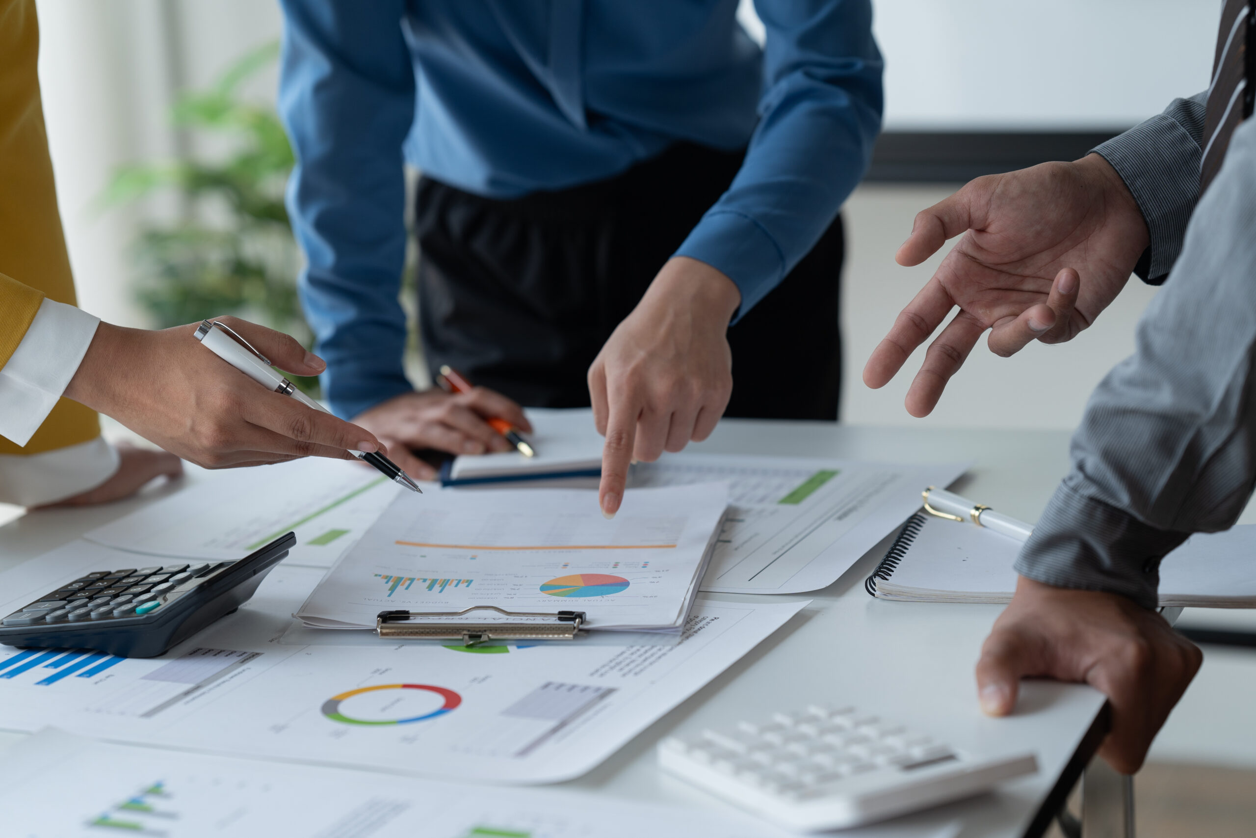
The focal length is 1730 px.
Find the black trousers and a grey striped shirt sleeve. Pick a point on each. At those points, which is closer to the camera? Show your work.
Black trousers: at (597, 275), depth ≈ 134.2 cm
Grey striped shirt sleeve: at (1162, 178), depth ≈ 96.1 cm
Depths: 96.1 < 134.2
Answer: grey striped shirt sleeve
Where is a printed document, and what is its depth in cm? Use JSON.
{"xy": [530, 558], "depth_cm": 94.4}
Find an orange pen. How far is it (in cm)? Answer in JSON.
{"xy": [494, 421], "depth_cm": 118.5}
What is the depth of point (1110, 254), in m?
0.98
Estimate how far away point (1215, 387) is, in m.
0.74
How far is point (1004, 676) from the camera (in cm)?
75.7
